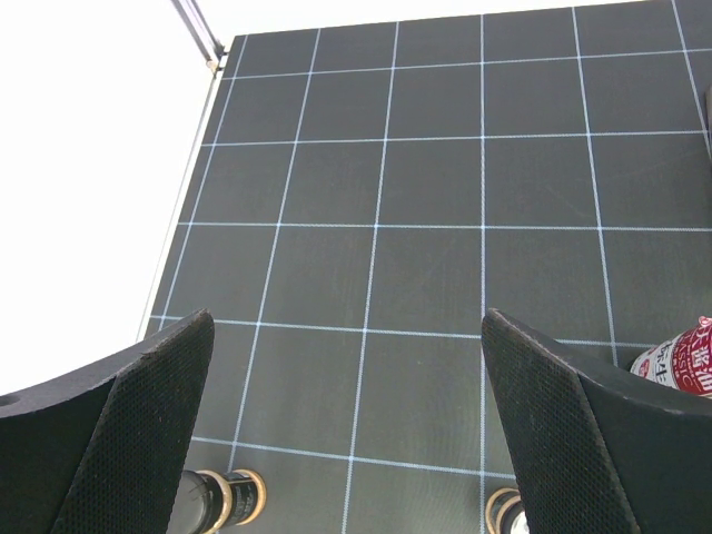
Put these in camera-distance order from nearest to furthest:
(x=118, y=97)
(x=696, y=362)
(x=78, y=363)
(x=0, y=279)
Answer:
(x=696, y=362), (x=0, y=279), (x=78, y=363), (x=118, y=97)

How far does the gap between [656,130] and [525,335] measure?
0.427 m

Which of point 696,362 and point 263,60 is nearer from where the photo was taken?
point 696,362

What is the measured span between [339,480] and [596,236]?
1.013ft

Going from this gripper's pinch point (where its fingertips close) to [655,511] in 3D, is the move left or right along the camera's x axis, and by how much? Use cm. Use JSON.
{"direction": "right", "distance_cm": 5.1}

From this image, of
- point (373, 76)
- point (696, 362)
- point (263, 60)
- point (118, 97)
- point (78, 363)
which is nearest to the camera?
point (696, 362)

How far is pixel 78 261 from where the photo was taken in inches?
16.16

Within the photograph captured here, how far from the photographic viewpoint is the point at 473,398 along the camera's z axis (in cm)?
35.7

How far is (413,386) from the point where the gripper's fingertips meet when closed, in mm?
240

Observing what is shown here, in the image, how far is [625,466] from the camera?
73 millimetres

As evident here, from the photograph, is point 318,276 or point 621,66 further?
point 621,66

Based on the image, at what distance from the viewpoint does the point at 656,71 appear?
0.455 meters

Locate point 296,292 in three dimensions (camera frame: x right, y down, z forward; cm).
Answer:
(-5.9, 2.2, 42.4)

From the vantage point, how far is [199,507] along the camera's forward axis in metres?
0.266

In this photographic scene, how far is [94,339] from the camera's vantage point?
0.424m

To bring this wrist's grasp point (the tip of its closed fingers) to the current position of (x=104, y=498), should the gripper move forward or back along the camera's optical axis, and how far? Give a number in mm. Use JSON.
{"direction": "back", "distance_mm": 65}

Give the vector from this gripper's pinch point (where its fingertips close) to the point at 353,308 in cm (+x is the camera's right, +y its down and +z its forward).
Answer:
(0.0, 1.8, 25.7)

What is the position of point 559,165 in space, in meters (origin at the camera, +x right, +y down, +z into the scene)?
(0.200, -0.103, 0.430)

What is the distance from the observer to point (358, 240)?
0.435m

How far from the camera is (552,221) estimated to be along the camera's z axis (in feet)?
1.337

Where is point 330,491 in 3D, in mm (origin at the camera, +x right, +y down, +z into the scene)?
(-21, 177, 347)

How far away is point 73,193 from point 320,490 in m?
0.349

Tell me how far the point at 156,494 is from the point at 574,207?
1.351 ft

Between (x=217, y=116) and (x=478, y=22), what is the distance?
0.342 meters

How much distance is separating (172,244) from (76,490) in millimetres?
430

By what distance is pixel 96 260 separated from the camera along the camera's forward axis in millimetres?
429

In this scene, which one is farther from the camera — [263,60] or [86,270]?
[263,60]
